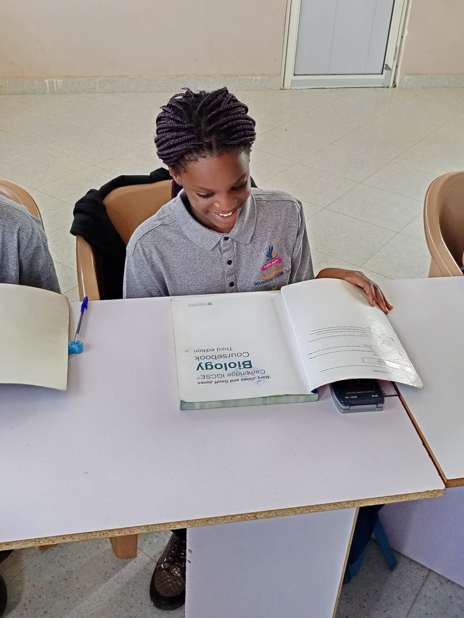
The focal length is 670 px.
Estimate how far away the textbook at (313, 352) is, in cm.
117.6
